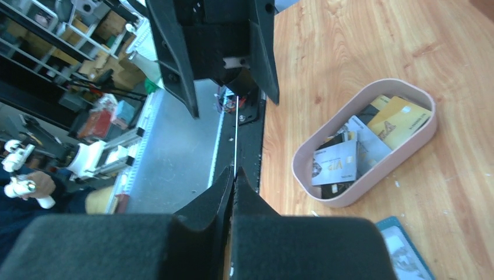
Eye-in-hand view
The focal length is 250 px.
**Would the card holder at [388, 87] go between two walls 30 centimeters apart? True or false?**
True

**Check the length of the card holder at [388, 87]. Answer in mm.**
194 millimeters

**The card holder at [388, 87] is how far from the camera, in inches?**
13.7 inches

